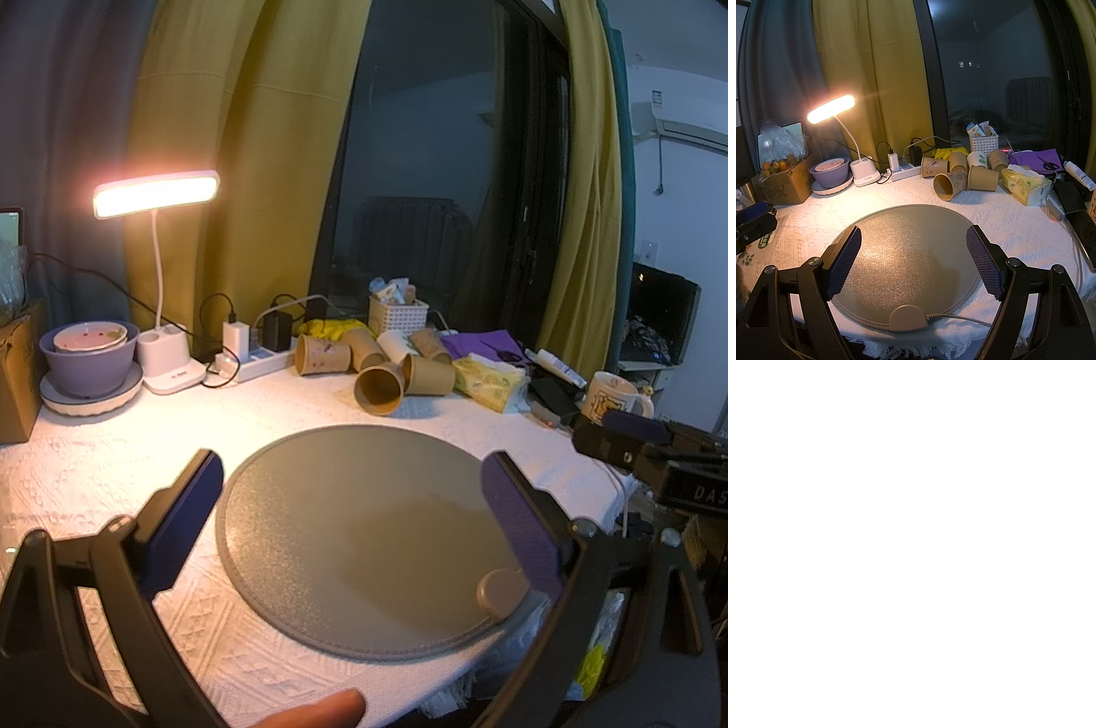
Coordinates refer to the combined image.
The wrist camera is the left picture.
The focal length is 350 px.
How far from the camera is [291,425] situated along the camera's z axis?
45.9 centimetres

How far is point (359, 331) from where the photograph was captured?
2.171 feet

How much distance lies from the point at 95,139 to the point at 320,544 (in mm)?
633

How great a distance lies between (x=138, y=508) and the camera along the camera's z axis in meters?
0.26

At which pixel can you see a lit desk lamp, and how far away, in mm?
(157, 193), 314 mm

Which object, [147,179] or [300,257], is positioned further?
[300,257]

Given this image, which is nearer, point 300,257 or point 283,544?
point 283,544

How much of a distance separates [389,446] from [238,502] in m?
0.21

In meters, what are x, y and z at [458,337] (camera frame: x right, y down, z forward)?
(0.221, -0.063, 0.783)

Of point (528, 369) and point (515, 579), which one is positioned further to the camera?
point (528, 369)

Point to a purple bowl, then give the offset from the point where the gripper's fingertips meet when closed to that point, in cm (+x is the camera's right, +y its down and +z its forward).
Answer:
[89, 358], offset (-35.2, -4.1, 21.3)

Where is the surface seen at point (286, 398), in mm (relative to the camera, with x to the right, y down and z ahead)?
(-120, 55, 522)

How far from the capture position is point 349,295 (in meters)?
0.78

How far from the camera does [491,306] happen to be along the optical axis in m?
1.24

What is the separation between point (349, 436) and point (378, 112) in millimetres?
829

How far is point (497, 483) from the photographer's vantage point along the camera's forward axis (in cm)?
10.1

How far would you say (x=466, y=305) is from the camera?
119.3 centimetres

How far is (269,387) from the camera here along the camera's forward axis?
0.55 meters

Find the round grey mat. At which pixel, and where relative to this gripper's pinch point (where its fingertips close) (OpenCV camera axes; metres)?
(352,538), offset (-0.004, 0.125, 0.157)

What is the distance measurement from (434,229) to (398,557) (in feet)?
3.15
